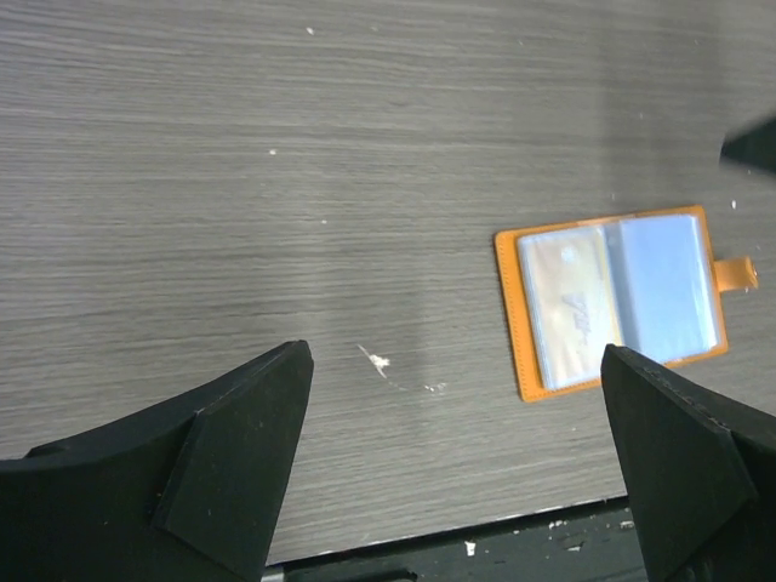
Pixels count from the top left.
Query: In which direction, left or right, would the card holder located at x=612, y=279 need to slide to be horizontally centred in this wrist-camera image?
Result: Left
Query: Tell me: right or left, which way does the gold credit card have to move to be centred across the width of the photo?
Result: Left
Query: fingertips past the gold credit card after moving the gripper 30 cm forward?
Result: Yes
